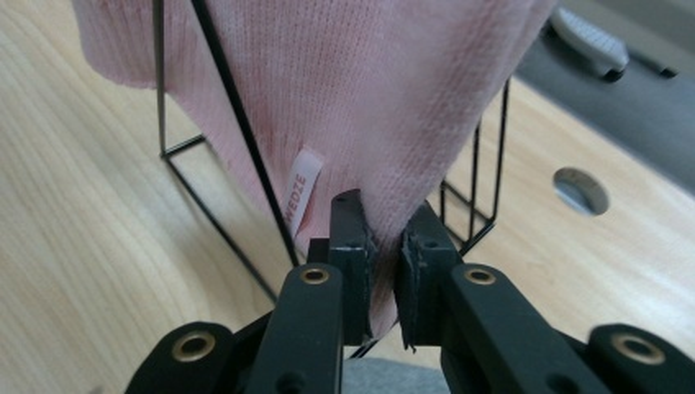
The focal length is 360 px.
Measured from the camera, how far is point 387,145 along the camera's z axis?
0.271 ft

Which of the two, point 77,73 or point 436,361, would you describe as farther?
point 77,73

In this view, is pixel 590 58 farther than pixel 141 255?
Yes

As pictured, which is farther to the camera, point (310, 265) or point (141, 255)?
point (141, 255)

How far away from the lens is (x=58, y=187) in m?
0.23

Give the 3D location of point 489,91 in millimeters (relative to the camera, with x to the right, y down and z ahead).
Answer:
(29, -21, 71)

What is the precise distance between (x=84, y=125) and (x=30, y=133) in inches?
1.28

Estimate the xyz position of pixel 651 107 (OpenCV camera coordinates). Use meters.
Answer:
(1.224, -0.358, 1.420)

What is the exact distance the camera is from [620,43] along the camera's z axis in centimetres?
145.2

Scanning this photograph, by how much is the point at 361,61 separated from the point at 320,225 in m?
0.07

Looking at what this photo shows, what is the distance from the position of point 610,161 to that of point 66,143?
1.480 feet

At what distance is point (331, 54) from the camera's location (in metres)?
0.10

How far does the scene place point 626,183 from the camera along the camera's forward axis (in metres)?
0.32

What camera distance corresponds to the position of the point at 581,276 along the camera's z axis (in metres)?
0.26

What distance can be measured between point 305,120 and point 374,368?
0.432ft

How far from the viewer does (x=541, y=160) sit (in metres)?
0.32

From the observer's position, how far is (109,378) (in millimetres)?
178
